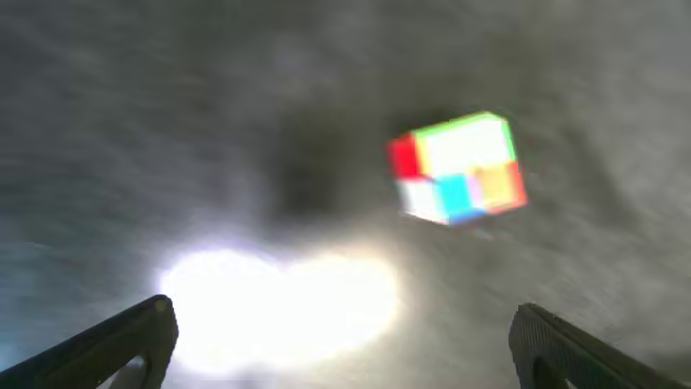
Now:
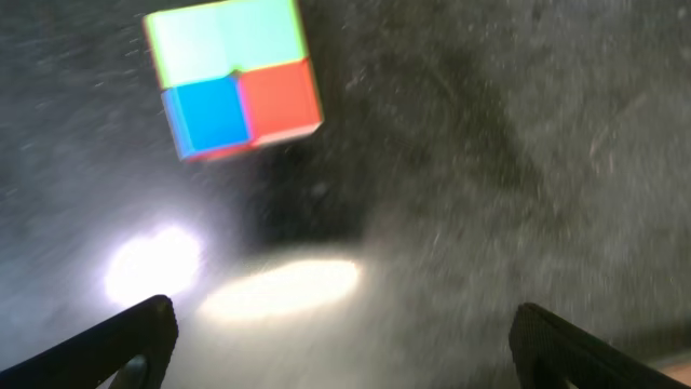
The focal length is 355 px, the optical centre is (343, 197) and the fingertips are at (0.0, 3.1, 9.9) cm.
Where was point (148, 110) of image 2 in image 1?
[385, 191]
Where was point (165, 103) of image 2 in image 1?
[400, 187]
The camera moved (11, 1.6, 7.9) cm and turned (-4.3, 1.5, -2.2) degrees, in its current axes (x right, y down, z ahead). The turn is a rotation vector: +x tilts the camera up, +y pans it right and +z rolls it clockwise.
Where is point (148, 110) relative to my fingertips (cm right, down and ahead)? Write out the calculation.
Match in image 1: (385, 191)
Lens distortion: small
With the camera's turn undone = (385, 191) rotated by (4.3, -1.5, 2.2) degrees = (376, 166)
Shift in x = 376 - 148 = 228 px
Pixels from centre = 376 - 343 = 33 px
Depth = (focal length * move right - pixels from centre * move ahead) / shift = (355 * 11 - 33 * 7.9) / 228 = (3905 - 260.7) / 228 = 3644.3 / 228 = 16.0 cm
Right of the camera = (x - centre x) * depth / focal length = (148 - 343) * 16.0 / 355 = -8.8 cm
Down from the camera = (y - centre y) * depth / focal length = (110 - 197) * 16.0 / 355 = -3.9 cm
From the fingertips = (right, down, depth) - fingertips = (-8.8, -3.9, 16.0) - (0.0, 3.1, 9.9) = (-8.8, -7.0, 6.1) cm
Is that point where the fingertips would close? no
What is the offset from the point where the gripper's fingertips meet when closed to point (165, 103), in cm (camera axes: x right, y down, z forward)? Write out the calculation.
Match in image 1: (400, 187)
Lens distortion: small
With the camera's turn undone = (400, 187) rotated by (4.3, -1.5, 2.2) degrees = (392, 162)
Shift in x = 392 - 165 = 227 px
Pixels from centre = 392 - 343 = 49 px
Depth = (focal length * move right - pixels from centre * move ahead) / shift = (355 * 11 - 49 * 7.9) / 227 = (3905 - 387.1) / 227 = 3517.9 / 227 = 15.5 cm
Right of the camera = (x - centre x) * depth / focal length = (165 - 343) * 15.5 / 355 = -7.8 cm
Down from the camera = (y - centre y) * depth / focal length = (103 - 197) * 15.5 / 355 = -4.1 cm
From the fingertips = (right, down, depth) - fingertips = (-7.8, -4.1, 15.5) - (0.0, 3.1, 9.9) = (-7.8, -7.2, 5.6) cm
Is that point where the fingertips would close? no
